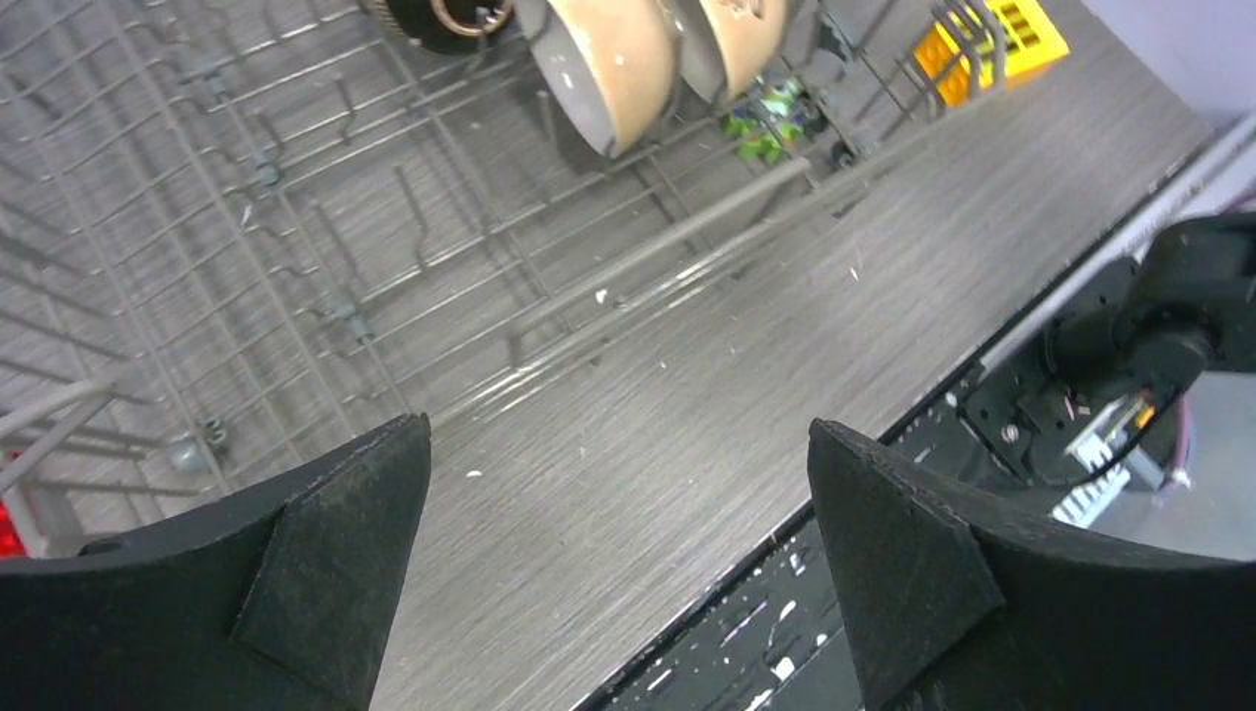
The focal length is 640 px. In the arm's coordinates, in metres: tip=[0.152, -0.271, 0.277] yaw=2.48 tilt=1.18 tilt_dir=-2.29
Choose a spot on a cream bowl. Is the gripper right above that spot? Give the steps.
Cream bowl: at (599, 40)
Going straight down, the gripper lands at: (566, 515)
Gap right in the image ≈ 0.004 m
Gap up in the image ≈ 0.229 m
Image right, in the arm's axes = (cos(yaw), sin(yaw)) = (cos(2.48), sin(2.48)) = (-0.789, 0.614)
Image up, in the arm's axes = (-sin(yaw), cos(yaw)) = (-0.614, -0.789)
Move = gap right × image right + gap up × image up = 0.004 × (-0.789, 0.614) + 0.229 × (-0.614, -0.789) = (-0.144, -0.178) m
Goal = tip + move = (0.152, -0.271) + (-0.144, -0.178) = (0.008, -0.449) m
Distance to move = √((-0.144)² + (-0.178)²) = 0.229 m
Lined up (within 0.02 m)? 0.229 ≥ 0.02, so no
